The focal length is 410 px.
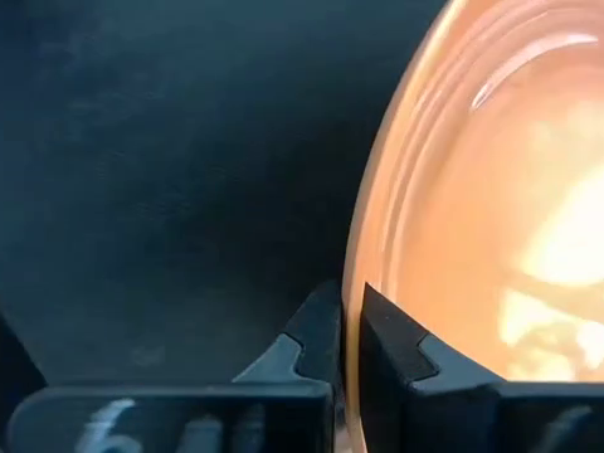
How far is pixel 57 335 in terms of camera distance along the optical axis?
6.60 inches

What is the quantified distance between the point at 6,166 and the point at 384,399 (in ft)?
0.54

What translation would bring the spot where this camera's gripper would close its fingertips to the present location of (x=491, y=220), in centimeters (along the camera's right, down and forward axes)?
(5.1, -2.2, 2.5)

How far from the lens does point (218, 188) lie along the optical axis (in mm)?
180

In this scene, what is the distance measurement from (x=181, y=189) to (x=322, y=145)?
0.219 ft

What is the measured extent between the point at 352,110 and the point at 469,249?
93 mm

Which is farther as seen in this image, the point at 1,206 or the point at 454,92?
the point at 1,206

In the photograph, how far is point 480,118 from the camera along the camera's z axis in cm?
12.8

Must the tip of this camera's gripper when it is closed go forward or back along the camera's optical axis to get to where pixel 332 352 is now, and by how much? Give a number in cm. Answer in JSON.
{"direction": "back", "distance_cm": 4.2}

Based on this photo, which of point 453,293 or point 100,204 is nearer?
point 453,293

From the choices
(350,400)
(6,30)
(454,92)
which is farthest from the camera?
(6,30)

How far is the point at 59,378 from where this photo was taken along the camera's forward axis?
16.9 cm

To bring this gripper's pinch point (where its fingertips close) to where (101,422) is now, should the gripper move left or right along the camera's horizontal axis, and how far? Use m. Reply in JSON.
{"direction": "left", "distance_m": 0.030}

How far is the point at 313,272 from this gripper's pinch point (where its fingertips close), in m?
0.09

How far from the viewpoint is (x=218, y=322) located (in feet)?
0.60

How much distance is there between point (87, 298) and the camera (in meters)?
0.17

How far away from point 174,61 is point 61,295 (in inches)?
4.23

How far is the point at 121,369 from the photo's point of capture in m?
0.17

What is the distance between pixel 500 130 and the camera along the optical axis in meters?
0.13

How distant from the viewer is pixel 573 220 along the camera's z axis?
0.14 meters

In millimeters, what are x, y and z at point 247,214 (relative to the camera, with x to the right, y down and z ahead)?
(-25, -5, 184)

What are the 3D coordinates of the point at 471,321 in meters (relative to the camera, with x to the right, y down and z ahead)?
(0.056, 0.031, 0.133)

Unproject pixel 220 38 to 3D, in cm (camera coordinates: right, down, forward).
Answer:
(-3.5, -8.1, 17.5)

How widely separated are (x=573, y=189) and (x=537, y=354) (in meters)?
0.06

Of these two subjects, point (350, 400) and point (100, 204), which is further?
point (100, 204)

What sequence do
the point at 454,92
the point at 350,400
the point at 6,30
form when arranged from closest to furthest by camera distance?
the point at 350,400, the point at 454,92, the point at 6,30

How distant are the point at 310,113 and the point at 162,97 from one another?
0.211 feet
